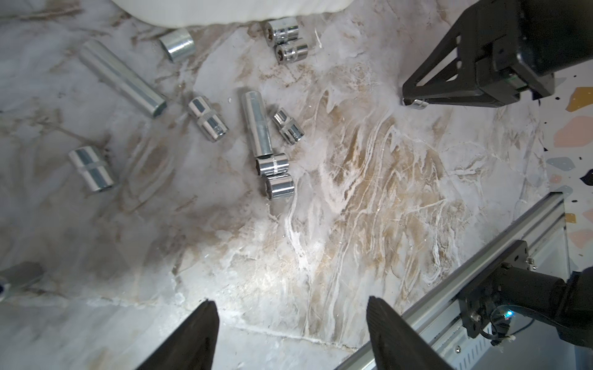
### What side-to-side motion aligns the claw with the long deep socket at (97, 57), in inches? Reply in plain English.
4.7 in left to line up with the long deep socket at (97, 57).

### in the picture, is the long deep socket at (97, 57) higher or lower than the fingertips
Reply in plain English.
The long deep socket at (97, 57) is higher in the picture.

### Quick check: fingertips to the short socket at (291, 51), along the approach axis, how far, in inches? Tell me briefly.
5.9 in from the fingertips.

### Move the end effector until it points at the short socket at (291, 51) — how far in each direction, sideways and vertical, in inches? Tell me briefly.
Just 0.1 in left and 4.3 in up.

